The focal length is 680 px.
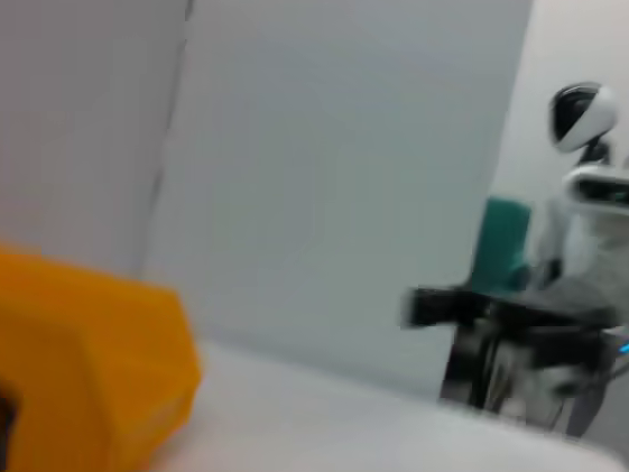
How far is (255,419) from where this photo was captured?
2.069 feet

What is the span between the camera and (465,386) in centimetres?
248.9

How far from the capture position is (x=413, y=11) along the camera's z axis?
79.4 centimetres

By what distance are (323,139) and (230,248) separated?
0.583 feet

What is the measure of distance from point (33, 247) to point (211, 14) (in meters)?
0.366

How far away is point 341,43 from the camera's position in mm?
811

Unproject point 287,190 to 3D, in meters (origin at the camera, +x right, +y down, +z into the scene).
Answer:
(-0.033, -0.056, 0.833)

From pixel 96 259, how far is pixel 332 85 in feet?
1.111

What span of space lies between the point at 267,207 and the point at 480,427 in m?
0.354

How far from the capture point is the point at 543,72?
7.949 feet

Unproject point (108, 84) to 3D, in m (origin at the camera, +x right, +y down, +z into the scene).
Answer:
(-0.212, -0.156, 0.712)

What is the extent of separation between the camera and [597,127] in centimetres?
203.1

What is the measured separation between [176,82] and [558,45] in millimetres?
1928

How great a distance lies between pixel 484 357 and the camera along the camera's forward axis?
2413mm

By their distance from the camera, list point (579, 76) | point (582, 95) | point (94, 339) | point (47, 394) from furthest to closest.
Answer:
point (579, 76), point (582, 95), point (94, 339), point (47, 394)

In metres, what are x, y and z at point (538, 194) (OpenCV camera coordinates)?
(0.788, -0.146, 2.406)

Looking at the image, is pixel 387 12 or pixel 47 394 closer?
pixel 47 394

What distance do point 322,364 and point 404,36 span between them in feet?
1.325

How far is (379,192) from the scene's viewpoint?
2.661 feet

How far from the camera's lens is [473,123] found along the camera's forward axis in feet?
2.582

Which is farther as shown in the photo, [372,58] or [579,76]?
[579,76]

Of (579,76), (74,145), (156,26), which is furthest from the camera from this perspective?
(579,76)

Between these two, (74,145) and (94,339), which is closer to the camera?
(94,339)
